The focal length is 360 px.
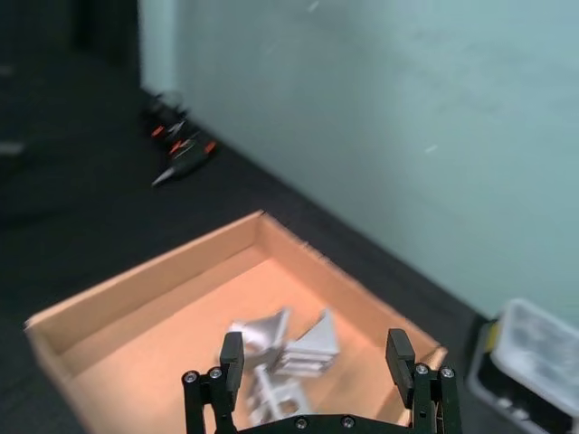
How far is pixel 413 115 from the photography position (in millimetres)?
606

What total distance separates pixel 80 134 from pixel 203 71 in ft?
1.760

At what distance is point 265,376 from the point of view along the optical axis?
0.232 m

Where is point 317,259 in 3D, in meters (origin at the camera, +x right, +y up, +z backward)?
(0.025, -0.037, -0.317)

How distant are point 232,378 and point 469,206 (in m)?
0.570

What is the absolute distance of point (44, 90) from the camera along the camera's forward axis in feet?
1.660

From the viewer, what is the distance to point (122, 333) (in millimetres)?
255

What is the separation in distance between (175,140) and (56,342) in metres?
0.278

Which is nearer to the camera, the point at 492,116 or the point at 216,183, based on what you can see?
the point at 216,183

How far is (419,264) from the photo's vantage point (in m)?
0.698

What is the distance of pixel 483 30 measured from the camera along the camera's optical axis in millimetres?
505

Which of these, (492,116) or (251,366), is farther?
(492,116)

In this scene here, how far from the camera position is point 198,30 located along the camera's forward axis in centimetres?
86.6

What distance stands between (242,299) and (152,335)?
7.8cm

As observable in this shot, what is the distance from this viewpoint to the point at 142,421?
214mm

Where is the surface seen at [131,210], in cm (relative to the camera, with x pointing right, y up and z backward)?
(-16.0, 0.8, -36.1)

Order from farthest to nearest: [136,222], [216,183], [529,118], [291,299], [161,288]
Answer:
[529,118]
[216,183]
[136,222]
[291,299]
[161,288]

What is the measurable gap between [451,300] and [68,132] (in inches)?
19.36

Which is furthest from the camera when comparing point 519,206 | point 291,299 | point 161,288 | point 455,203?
point 455,203

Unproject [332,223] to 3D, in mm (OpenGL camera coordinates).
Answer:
(52, -7, -427)

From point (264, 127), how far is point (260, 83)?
3.87 inches

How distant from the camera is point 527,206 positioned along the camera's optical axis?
54.0 cm

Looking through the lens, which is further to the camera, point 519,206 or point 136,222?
point 519,206
